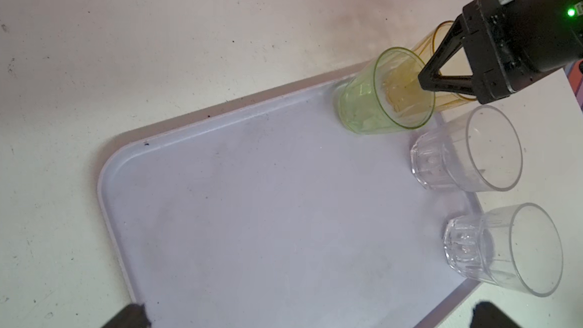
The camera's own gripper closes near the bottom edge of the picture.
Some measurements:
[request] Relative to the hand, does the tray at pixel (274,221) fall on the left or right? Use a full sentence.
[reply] Relative to my fingers, the tray is on my left.
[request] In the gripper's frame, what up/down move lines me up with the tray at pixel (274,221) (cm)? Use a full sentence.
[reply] The up/down offset of the tray at pixel (274,221) from the tool axis, in the gripper's frame, is 12.2 cm down.
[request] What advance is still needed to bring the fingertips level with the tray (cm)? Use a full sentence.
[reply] The remaining forward travel before the fingers are even with the tray is 18.5 cm.
